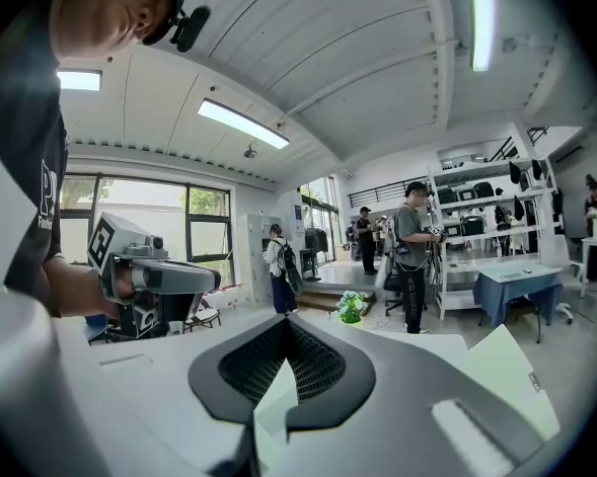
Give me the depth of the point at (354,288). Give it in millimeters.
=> Around 2924 mm.
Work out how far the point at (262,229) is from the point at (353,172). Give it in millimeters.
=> It comes to 4885 mm.
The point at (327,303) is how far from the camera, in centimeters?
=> It's roughly 264.3 cm from the lens.
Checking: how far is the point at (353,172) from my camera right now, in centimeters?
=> About 594.3 cm.
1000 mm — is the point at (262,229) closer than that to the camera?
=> No.
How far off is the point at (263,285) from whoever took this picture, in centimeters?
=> Around 291.5 cm.
